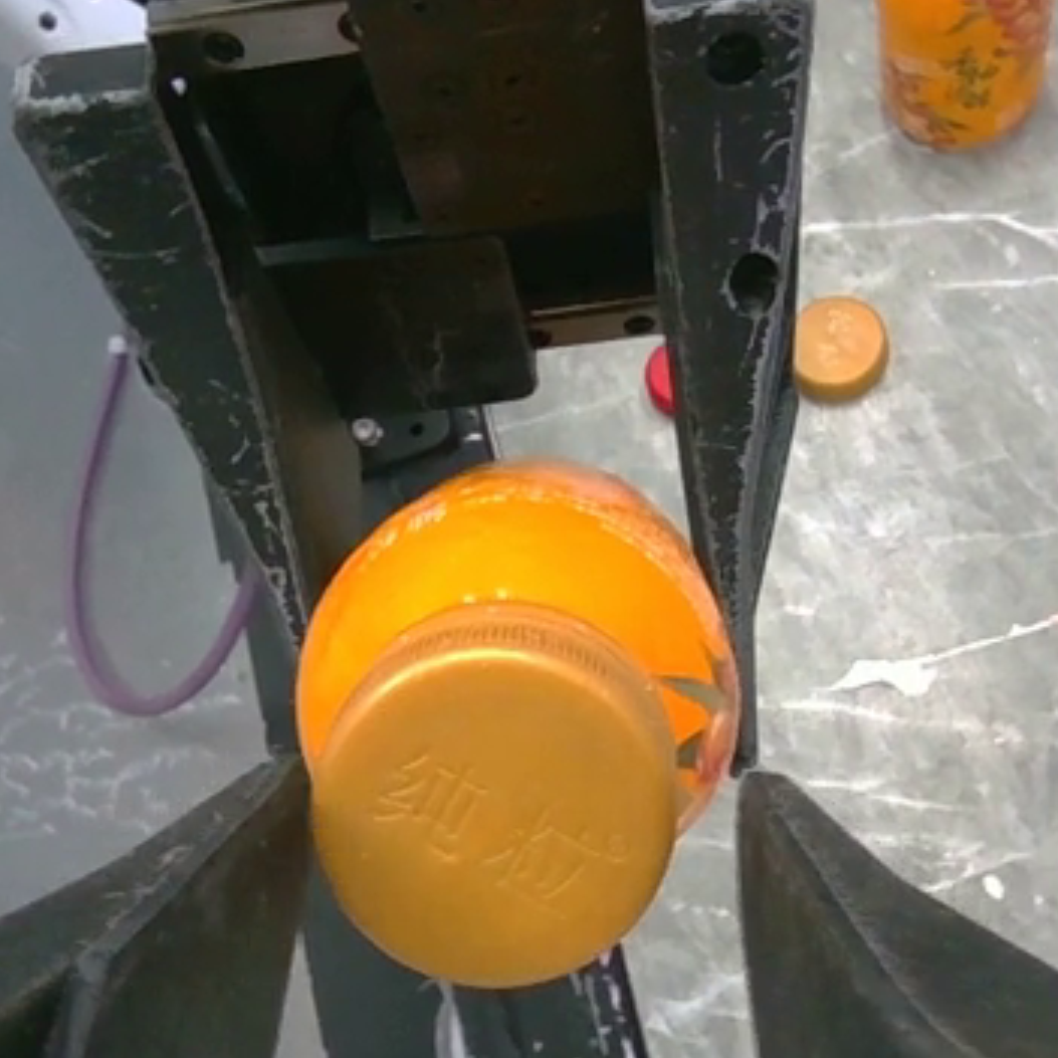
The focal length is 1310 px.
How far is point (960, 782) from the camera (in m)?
0.468
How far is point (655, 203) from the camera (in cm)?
20.0
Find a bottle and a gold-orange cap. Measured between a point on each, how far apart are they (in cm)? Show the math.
Bottle: at (519, 664), depth ≈ 13.4 cm
Gold-orange cap: at (492, 773), depth ≈ 13.6 cm
Gap in the image plane ≈ 1.2 cm
Depth gap = 13.6 - 13.4 = 0.2 cm
Straight-line distance = √(gap in the image plane² + depth gap²) = √(1.2² + 0.2²) = 1.2 cm
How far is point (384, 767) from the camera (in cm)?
13.7
